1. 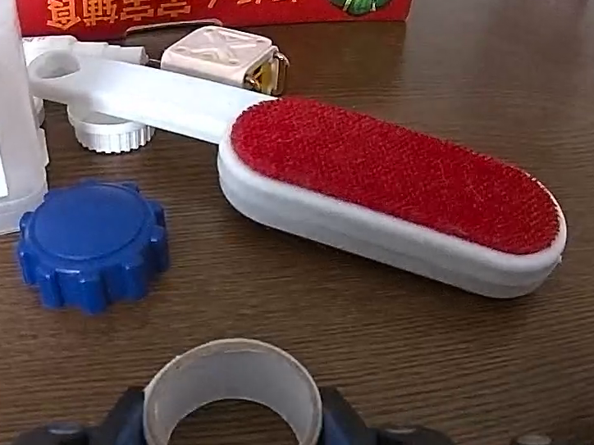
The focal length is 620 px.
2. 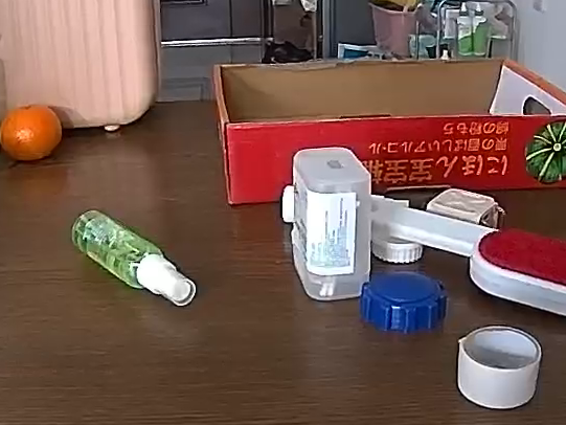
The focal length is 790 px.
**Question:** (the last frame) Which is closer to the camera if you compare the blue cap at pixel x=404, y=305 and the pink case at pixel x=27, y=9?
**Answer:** the blue cap

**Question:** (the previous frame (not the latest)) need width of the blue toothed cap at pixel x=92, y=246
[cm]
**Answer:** 5.2 cm

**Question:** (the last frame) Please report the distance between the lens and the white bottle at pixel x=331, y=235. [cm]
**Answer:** 49.2 cm

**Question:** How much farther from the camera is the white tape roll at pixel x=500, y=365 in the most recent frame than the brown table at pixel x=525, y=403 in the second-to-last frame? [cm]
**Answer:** 25.5 cm

